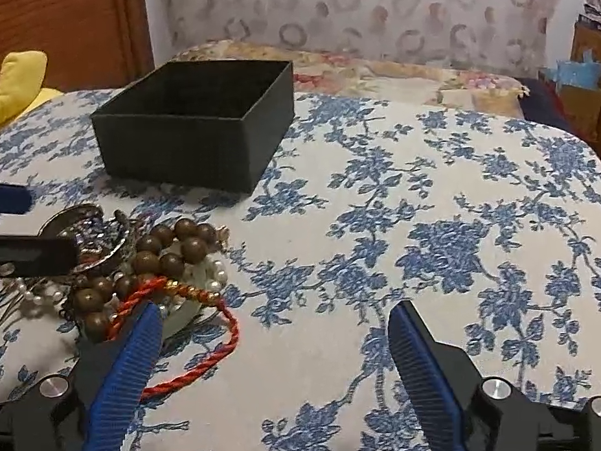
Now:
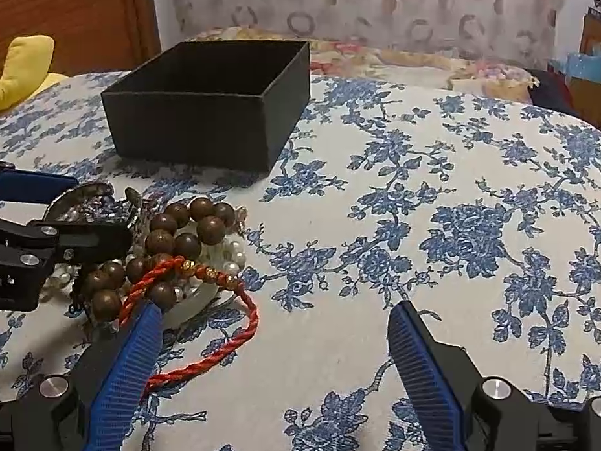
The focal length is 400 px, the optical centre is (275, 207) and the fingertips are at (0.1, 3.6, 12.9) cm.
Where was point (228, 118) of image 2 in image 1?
[211, 140]
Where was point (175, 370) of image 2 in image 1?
[160, 383]
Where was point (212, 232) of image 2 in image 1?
[195, 253]
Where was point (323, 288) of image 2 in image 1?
[301, 305]
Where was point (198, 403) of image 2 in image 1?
[181, 413]
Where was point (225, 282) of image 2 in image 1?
[206, 300]
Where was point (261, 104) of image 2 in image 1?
[243, 126]
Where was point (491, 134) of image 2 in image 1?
[472, 149]
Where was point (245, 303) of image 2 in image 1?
[227, 318]
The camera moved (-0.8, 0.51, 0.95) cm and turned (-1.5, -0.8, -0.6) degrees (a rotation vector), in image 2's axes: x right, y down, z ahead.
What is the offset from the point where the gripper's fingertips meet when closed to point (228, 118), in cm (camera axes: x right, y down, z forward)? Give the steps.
In image 1: (211, 140)
Lens distortion: small
Corrected for the turn = (211, 140) rotated by (1.5, 0.8, 0.6) degrees = (217, 129)
Parallax in x = 217 - 228 = -11 px
Pixels from centre = 217 - 275 = -58 px
Depth = (focal length * move right - pixels from centre * move ahead) / parallax = (400 * (-0.8) - (-58) * 0.95) / (-11) = (-320 - (-55.1)) / (-11) = -264.9 / (-11) = 24.1 cm
Right of the camera: about -2.9 cm
Down from the camera: about -5.5 cm
Offset = (right, down, depth) - fingertips = (-2.9, -5.5, 24.1) - (0.1, 3.6, 12.9) = (-3.0, -9.1, 11.2) cm
Would closing now pinch that exact spot? no
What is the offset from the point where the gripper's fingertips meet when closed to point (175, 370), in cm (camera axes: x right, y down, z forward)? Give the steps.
In image 1: (160, 383)
Lens distortion: too large to triangulate
Estimated depth: about 15.3 cm
Right of the camera: about -4.2 cm
Down from the camera: about 6.8 cm
Offset = (right, down, depth) - fingertips = (-4.2, 6.8, 15.3) - (0.1, 3.6, 12.9) = (-4.3, 3.2, 2.4) cm
Would closing now pinch that exact spot? no
